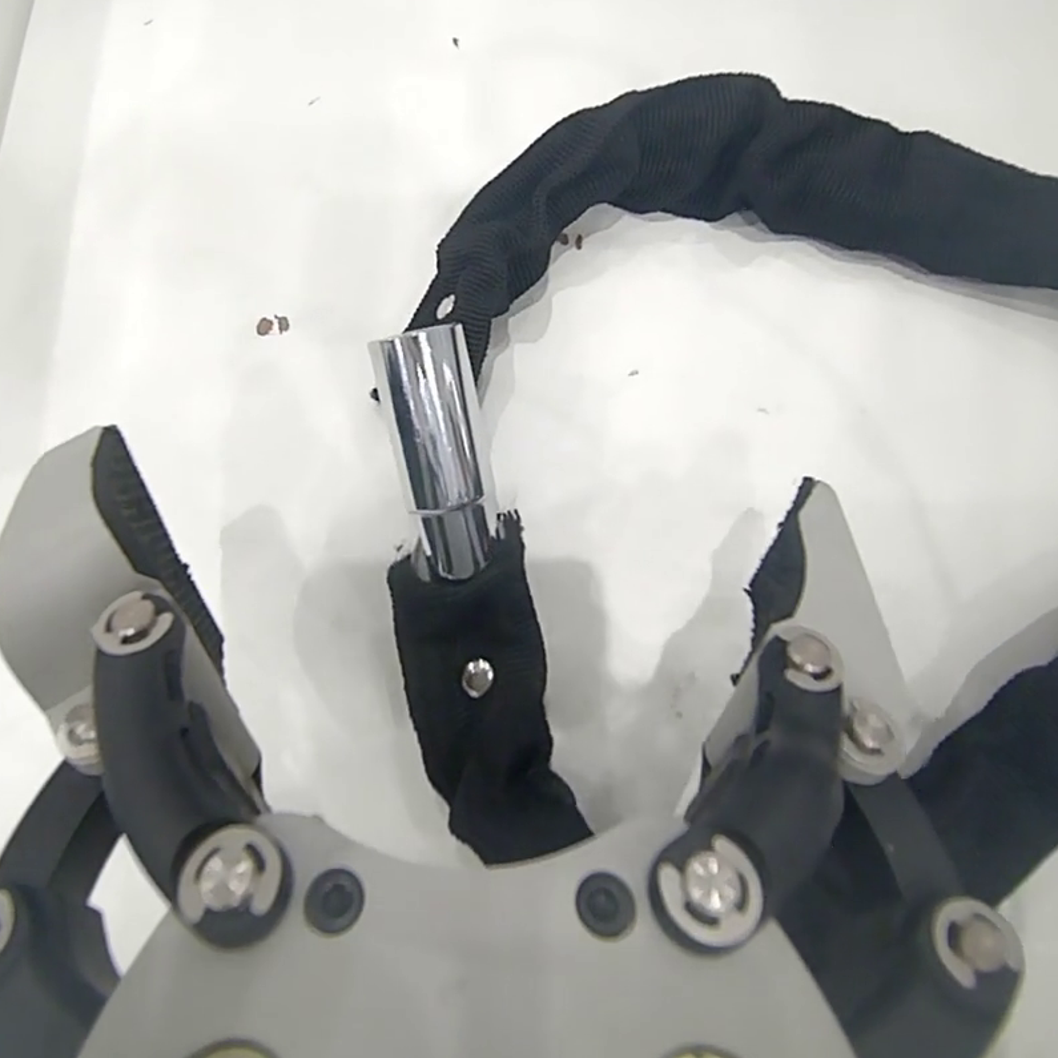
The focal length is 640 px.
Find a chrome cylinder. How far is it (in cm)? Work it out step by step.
Pixel: (426, 386)
Edge pixels: (415, 330), (464, 578)
Span in the image = √((464 − 415)² + (578 − 330)²) = 253 px
Physical span ≈ 4.8 cm
Distance = focal length × physical span / span in the image = 640 × 4.8 / 253 = 12.1 cm
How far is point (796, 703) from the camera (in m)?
0.08
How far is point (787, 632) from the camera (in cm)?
8.8
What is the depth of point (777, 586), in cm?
10.4
